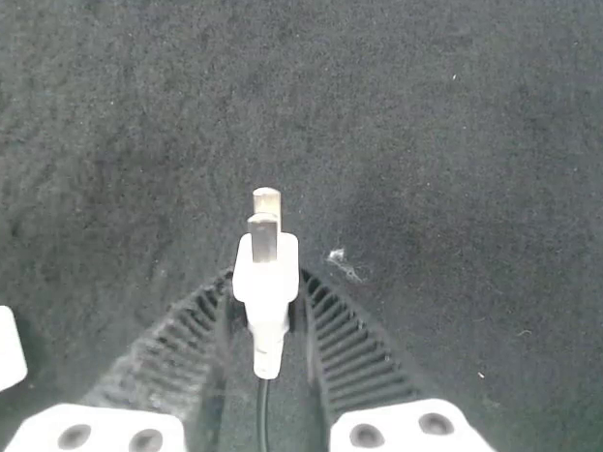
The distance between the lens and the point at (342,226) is eighteen centimetres.
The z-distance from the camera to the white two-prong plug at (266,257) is eleven centimetres.
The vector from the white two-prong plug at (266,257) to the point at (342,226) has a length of seven centimetres.
